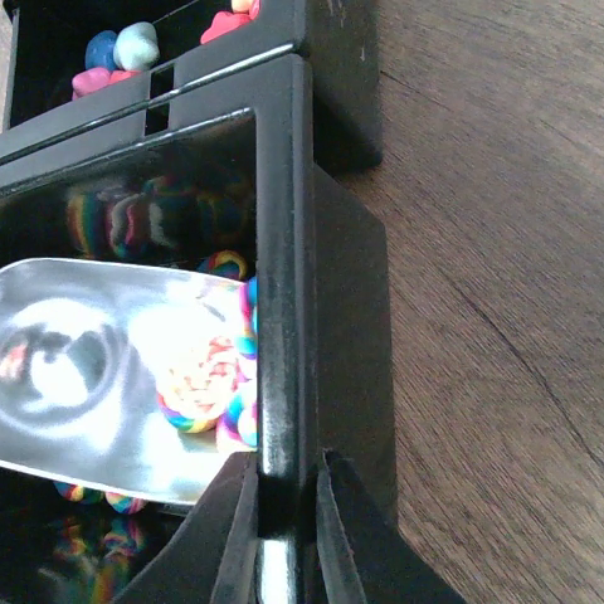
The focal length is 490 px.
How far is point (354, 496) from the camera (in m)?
0.071
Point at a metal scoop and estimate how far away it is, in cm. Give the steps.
Location: (50, 359)
Edge pixels: (41, 475), (63, 259)
Apparent size = √((63 - 41)² + (475 - 259)²) = 217 px
Real size ≈ 6.1 cm
Depth = focal length × real size / apparent size = 490 × 6.1 / 217 = 13.8 cm
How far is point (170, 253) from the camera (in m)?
0.186
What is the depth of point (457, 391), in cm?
14.2
